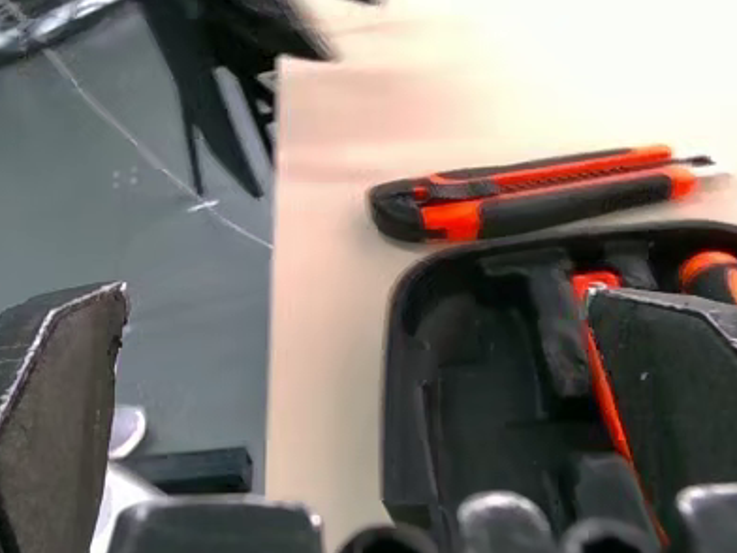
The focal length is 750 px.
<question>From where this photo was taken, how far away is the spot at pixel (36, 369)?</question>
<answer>approximately 6.7 cm</answer>
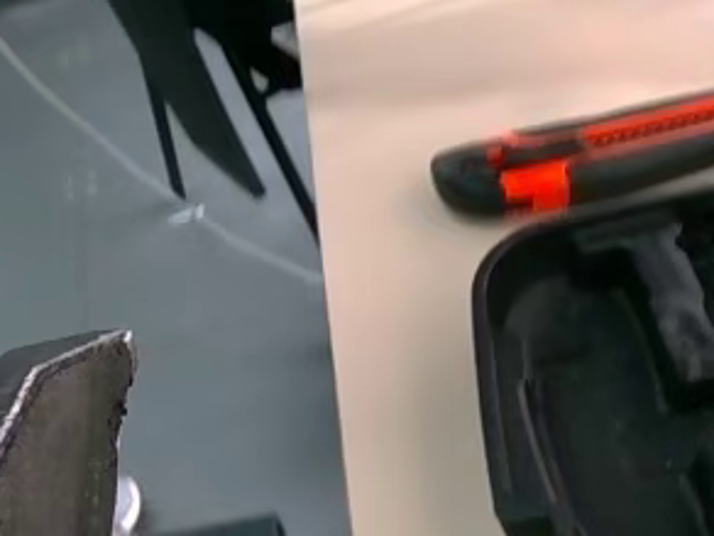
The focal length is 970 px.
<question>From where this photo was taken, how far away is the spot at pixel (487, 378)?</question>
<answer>approximately 26.6 cm</answer>
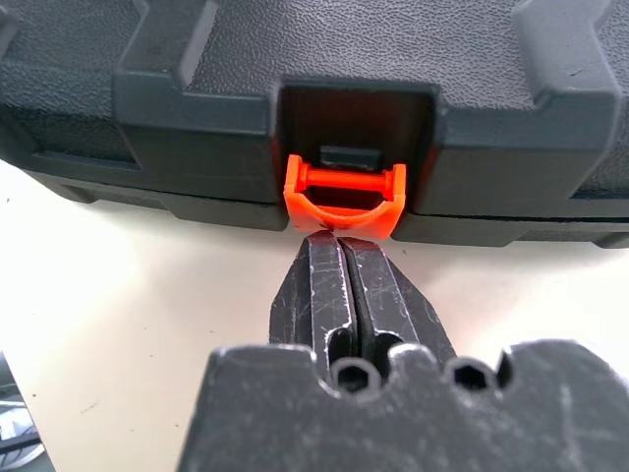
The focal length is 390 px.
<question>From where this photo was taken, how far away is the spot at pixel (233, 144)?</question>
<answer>approximately 7.9 cm</answer>
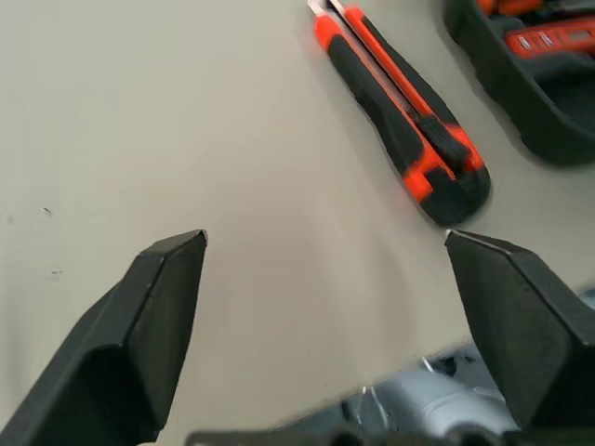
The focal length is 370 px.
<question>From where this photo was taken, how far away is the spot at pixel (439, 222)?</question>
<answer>approximately 16.7 cm</answer>
